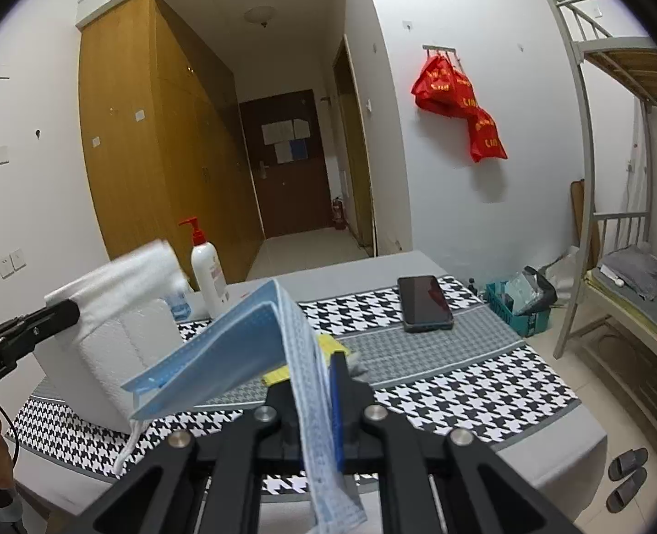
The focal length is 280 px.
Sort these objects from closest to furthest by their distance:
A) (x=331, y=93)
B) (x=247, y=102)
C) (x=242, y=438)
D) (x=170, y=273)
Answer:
(x=242, y=438), (x=170, y=273), (x=331, y=93), (x=247, y=102)

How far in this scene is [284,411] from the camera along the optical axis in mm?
78

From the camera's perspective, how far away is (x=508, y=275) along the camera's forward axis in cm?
158.4

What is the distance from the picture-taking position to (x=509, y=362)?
0.949ft

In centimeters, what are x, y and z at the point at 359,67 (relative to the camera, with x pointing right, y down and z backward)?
(23.2, -141.2, -161.1)

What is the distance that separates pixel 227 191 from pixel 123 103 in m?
1.457

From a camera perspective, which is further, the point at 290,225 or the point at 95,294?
the point at 290,225

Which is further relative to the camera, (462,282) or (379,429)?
(462,282)

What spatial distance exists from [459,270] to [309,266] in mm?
1579

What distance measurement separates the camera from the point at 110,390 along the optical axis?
219mm

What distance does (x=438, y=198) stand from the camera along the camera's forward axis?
1381 millimetres

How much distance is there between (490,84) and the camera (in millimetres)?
1151

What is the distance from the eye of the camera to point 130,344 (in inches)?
10.64

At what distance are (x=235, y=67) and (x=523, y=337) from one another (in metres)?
4.321

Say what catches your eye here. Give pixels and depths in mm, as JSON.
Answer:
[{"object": "pale blue pleated face mask", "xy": [227, 360], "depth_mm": 108}]

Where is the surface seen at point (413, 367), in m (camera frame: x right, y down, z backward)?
(0.106, 0.124, -0.323)

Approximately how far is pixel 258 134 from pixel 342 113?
4.829 ft

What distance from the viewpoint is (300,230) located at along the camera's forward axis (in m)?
4.079
